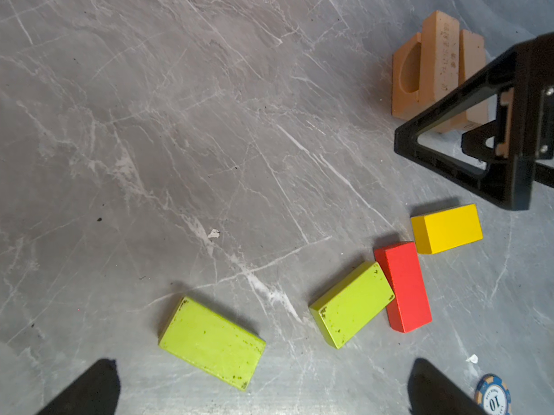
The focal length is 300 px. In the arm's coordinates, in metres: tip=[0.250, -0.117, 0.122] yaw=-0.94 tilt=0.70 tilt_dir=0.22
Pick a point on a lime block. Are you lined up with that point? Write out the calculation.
Lime block: at (212, 342)
Spot straight below the gripper: (209, 320)
Gap right in the image ≈ 0.003 m
Gap up in the image ≈ -0.012 m
Image right, in the arm's axes = (cos(yaw), sin(yaw)) = (cos(-0.94), sin(-0.94)) = (0.590, -0.808)
Image up, in the arm's axes = (-sin(yaw), cos(yaw)) = (0.808, 0.590)
Move = gap right * image right + gap up * image up = 0.003 * (0.590, -0.808) + (-0.012) * (0.808, 0.590) = (-0.008, -0.010) m
New position = tip + move = (0.250, -0.117) + (-0.008, -0.010) = (0.242, -0.127) m
Length of the move = sqrt((-0.008)^2 + (-0.010)^2) = 0.013 m
Lined up (within 0.02 m)? 0.013 < 0.02, so yes
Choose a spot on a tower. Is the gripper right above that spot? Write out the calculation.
Tower: at (439, 76)
Spot straight below the gripper: (209, 320)
Gap right in the image ≈ 0.167 m
Gap up in the image ≈ 0.162 m
Image right, in the arm's axes = (cos(yaw), sin(yaw)) = (cos(-0.94), sin(-0.94)) = (0.590, -0.808)
Image up, in the arm's axes = (-sin(yaw), cos(yaw)) = (0.808, 0.590)
Move = gap right * image right + gap up * image up = 0.167 * (0.590, -0.808) + 0.162 * (0.808, 0.590) = (0.229, -0.039) m
New position = tip + move = (0.250, -0.117) + (0.229, -0.039) = (0.479, -0.156) m
Length of the move = sqrt(0.229^2 + (-0.039)^2) = 0.232 m
Lined up (within 0.02 m)? 0.232 >= 0.02, so no
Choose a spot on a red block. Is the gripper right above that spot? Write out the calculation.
Red block: at (405, 286)
Spot straight below the gripper: (209, 320)
Gap right in the image ≈ 0.150 m
Gap up in the image ≈ 0.014 m
Image right, in the arm's axes = (cos(yaw), sin(yaw)) = (cos(-0.94), sin(-0.94)) = (0.590, -0.808)
Image up, in the arm's axes = (-sin(yaw), cos(yaw)) = (0.808, 0.590)
Move = gap right * image right + gap up * image up = 0.150 * (0.590, -0.808) + 0.014 * (0.808, 0.590) = (0.100, -0.113) m
New position = tip + move = (0.250, -0.117) + (0.100, -0.113) = (0.350, -0.230) m
Length of the move = sqrt(0.100^2 + (-0.113)^2) = 0.151 m
Lined up (within 0.02 m)? 0.151 >= 0.02, so no
